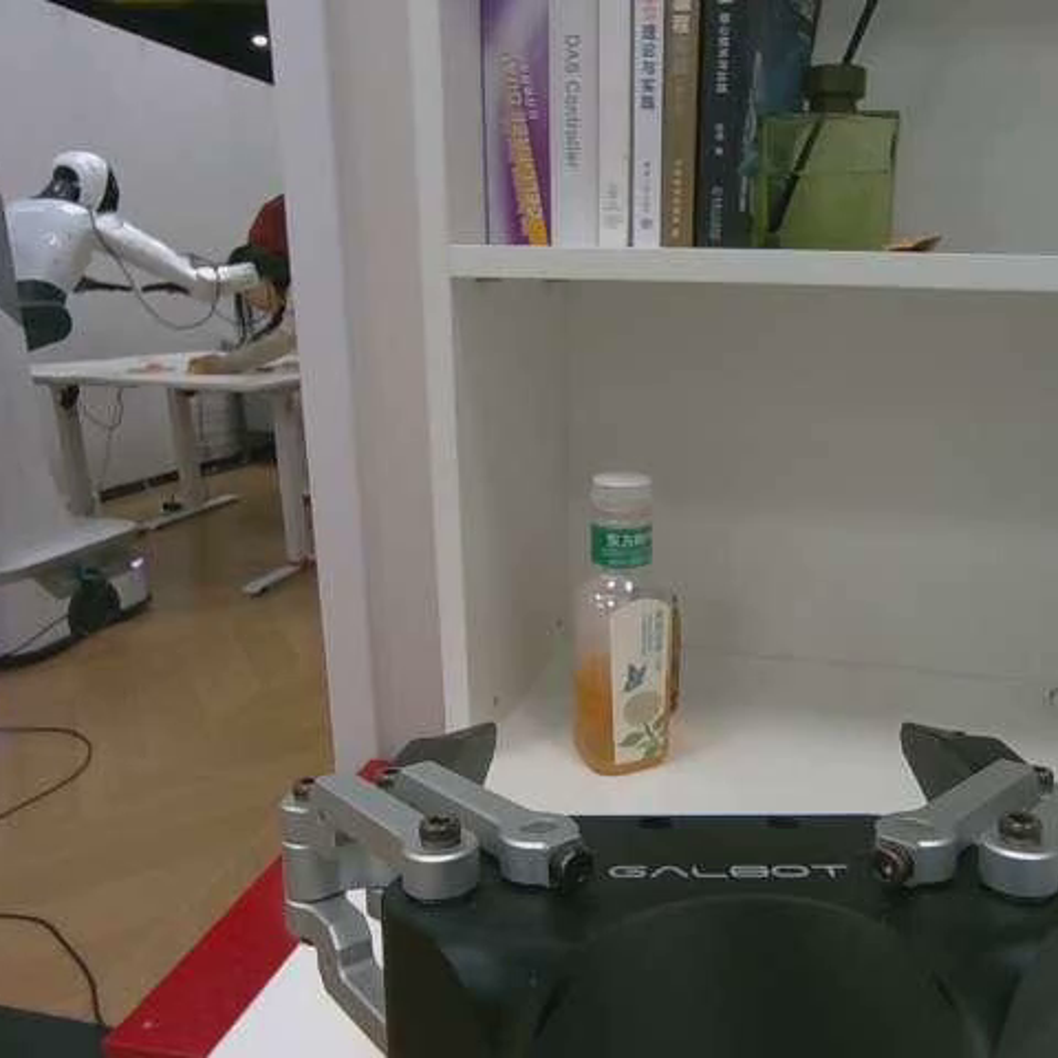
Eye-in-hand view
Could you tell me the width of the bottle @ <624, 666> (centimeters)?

6.3 cm.

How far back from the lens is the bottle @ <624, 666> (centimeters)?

57.2 cm.

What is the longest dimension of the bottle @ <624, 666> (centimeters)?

20.5 cm.

